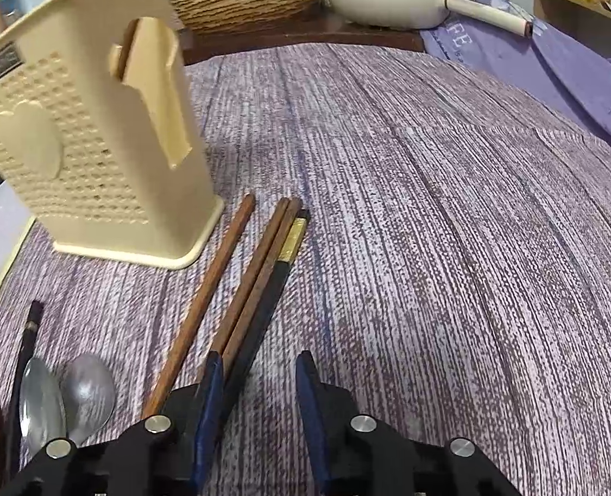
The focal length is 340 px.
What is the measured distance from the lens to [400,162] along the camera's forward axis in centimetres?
23.4

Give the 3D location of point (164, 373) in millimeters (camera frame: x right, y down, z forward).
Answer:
(-64, 57, 135)

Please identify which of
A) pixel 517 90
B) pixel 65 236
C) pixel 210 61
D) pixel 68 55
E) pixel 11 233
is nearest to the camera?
pixel 68 55

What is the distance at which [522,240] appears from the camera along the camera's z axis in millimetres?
177

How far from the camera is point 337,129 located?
10.74 inches

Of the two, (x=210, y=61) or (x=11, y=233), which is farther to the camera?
(x=210, y=61)

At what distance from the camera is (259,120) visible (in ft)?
0.970

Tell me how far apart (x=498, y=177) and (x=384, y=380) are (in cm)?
18.2

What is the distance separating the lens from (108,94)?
0.102m

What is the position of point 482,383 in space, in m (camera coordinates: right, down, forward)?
(0.080, 0.057, 0.125)

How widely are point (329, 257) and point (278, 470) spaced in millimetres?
110

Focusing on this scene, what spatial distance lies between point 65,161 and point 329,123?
0.707 ft

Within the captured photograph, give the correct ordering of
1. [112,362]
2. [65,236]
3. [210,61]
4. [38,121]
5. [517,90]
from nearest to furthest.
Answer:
[38,121]
[112,362]
[65,236]
[517,90]
[210,61]

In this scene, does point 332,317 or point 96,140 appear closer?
point 96,140

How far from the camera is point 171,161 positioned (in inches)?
6.22

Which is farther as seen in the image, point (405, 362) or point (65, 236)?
point (65, 236)

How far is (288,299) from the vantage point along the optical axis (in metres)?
0.163

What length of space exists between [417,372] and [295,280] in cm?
7.6

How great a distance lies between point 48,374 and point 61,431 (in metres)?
0.029

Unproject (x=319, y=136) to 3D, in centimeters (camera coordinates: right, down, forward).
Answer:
(1.3, -9.2, 26.6)

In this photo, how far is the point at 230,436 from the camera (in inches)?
4.66

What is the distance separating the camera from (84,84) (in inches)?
3.73

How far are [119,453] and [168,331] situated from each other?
10.0 centimetres
